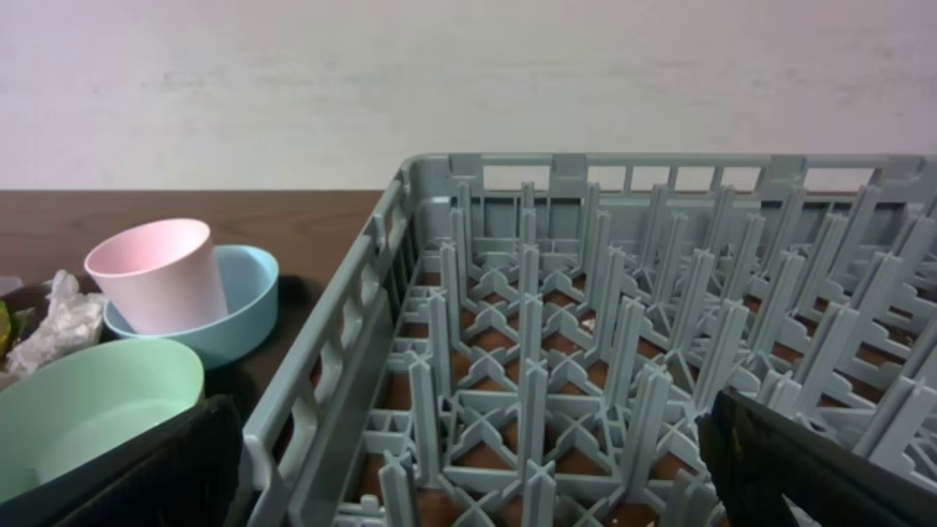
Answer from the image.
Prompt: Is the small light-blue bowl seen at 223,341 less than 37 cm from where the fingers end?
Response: Yep

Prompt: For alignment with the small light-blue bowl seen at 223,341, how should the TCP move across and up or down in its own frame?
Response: Left 17.2 cm, down 11.9 cm

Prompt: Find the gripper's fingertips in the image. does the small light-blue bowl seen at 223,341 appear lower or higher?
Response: Higher

